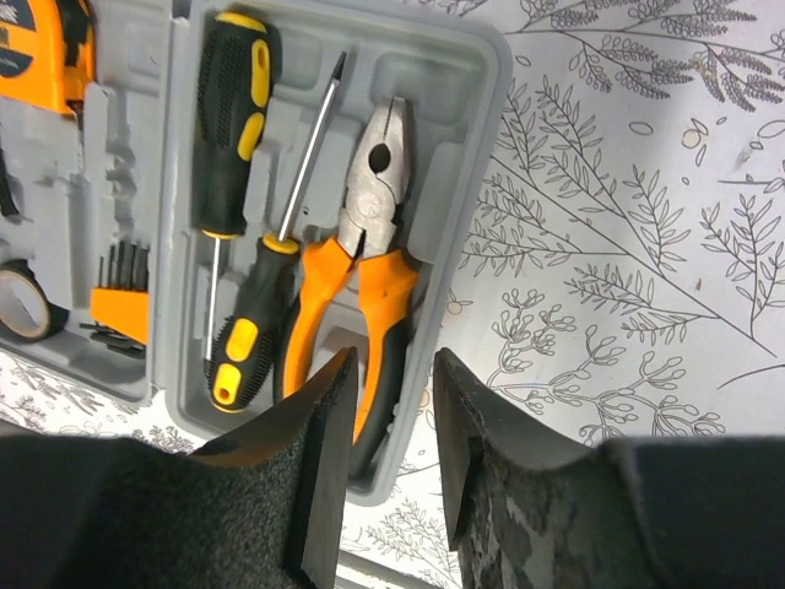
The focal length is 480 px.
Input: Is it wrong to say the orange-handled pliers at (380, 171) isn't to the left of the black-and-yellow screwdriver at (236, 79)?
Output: no
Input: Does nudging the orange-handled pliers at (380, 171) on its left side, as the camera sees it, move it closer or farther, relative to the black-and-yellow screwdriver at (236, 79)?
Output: farther
